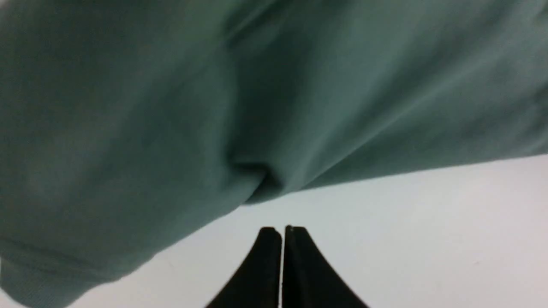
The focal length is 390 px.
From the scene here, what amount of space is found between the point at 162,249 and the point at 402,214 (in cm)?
13.9

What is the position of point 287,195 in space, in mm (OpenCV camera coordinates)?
(6, 20, 208)

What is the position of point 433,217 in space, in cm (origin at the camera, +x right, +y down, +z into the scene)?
(9.7, 3.6, 23.8)

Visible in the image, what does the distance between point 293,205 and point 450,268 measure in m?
0.128

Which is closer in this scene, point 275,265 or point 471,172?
point 275,265

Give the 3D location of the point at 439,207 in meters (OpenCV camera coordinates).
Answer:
(0.100, 0.029, 0.236)

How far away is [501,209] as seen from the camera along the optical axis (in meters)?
0.251

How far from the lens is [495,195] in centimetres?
24.4

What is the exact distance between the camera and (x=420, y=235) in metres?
0.241

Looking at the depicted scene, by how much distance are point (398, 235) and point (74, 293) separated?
0.609ft

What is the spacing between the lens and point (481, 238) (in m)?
0.256

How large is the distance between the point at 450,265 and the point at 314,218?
11.1 cm

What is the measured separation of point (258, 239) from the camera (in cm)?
10.6

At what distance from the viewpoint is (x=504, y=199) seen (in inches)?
9.74

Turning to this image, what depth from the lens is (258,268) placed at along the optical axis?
0.291 ft

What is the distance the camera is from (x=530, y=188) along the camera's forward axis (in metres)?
0.250

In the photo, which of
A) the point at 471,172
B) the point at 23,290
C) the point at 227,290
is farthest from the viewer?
the point at 471,172

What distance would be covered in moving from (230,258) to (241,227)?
20mm

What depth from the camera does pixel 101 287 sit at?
0.205 metres

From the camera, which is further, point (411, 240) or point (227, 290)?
point (411, 240)

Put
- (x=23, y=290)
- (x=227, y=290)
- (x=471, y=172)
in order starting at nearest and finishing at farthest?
(x=227, y=290)
(x=23, y=290)
(x=471, y=172)

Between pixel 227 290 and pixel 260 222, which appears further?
pixel 260 222

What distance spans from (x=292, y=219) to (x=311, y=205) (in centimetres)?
1.3
